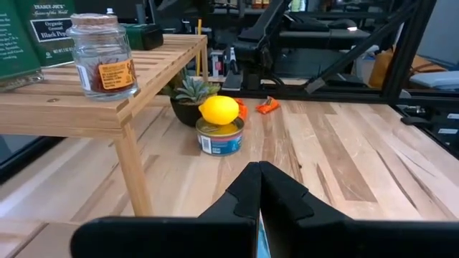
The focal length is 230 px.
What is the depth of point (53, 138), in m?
0.447
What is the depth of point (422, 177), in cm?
36.2
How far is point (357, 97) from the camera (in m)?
0.607
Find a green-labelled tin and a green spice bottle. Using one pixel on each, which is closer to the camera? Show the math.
Green-labelled tin: pixel (219, 137), depth ≈ 38.9 cm
Green spice bottle: pixel (19, 64), depth ≈ 20.7 cm
Comparison: 20.7 < 38.9
Answer: green spice bottle
